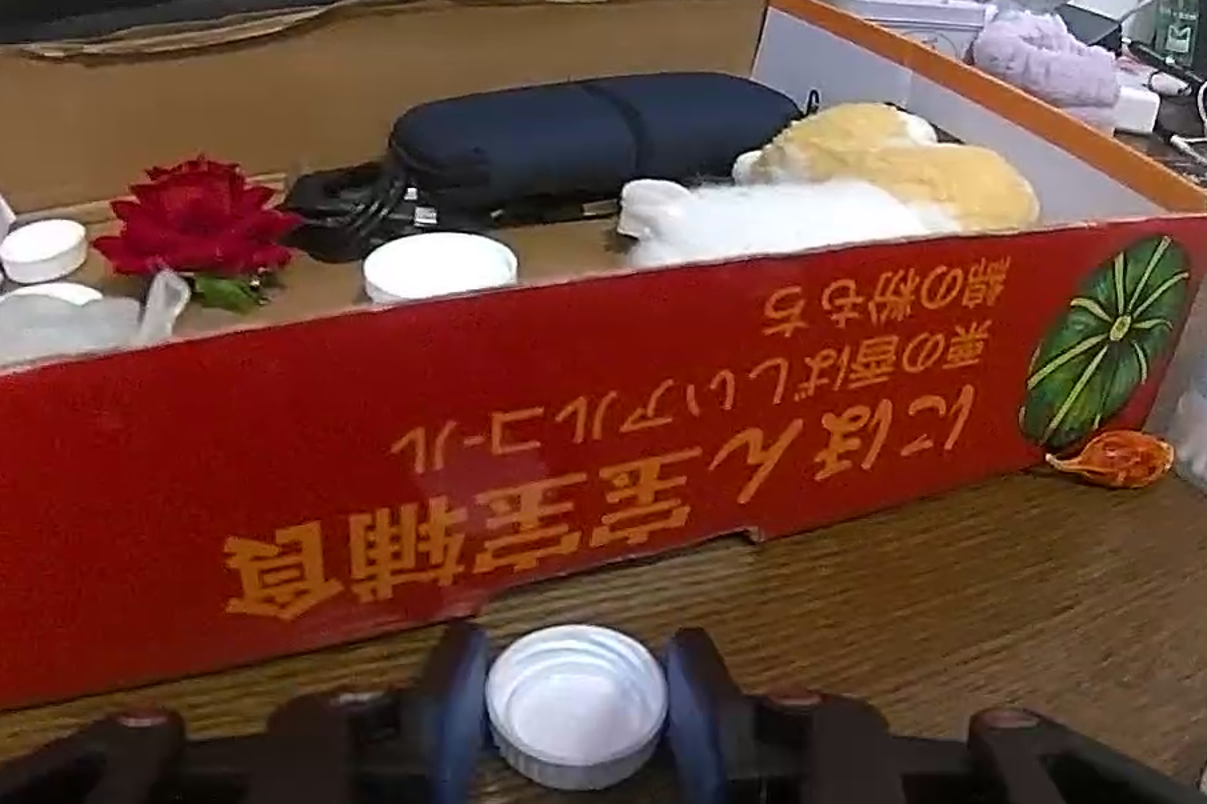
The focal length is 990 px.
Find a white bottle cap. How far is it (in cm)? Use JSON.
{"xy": [575, 688], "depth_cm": 14.9}
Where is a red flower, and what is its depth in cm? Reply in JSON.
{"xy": [195, 230], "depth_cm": 26.1}
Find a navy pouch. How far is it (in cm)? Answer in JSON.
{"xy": [588, 136], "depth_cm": 30.9}
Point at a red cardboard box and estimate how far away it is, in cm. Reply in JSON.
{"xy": [336, 508], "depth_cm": 15.2}
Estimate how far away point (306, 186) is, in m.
0.320
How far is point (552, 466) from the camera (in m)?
0.164
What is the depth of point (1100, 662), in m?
0.179
